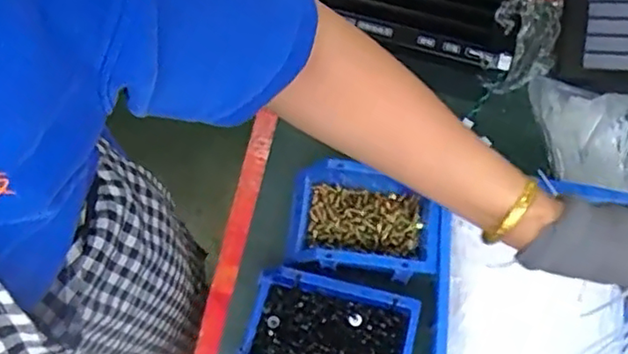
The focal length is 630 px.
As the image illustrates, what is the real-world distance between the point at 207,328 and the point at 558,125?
46.3cm

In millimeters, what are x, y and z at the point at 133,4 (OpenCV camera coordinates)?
(-73, -70, 254)

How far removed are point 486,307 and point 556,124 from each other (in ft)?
0.814

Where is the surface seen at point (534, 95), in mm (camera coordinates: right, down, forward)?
(258, -95, 736)

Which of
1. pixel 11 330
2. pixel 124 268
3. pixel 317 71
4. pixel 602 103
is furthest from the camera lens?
pixel 602 103

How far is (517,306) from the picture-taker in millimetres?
629

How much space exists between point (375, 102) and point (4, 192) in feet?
0.824

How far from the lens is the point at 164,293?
1.954ft

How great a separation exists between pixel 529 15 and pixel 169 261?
509 mm

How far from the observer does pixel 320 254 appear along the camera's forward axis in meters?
0.616

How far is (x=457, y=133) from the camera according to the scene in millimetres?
449

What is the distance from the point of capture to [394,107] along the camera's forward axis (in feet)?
1.441

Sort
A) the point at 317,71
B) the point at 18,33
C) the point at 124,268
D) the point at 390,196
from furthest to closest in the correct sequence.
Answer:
the point at 390,196, the point at 124,268, the point at 317,71, the point at 18,33

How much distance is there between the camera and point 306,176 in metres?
0.671

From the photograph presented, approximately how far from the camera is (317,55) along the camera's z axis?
430mm

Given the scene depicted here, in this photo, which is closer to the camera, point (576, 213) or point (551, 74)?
point (576, 213)

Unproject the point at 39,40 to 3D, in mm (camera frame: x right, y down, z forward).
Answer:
(-104, -52, 238)

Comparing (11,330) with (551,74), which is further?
(551,74)

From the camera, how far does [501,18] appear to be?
0.736m

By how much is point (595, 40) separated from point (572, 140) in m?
0.138

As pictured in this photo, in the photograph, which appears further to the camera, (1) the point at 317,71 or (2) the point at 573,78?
(2) the point at 573,78

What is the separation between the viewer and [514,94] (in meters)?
0.742

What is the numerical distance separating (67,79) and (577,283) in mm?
526
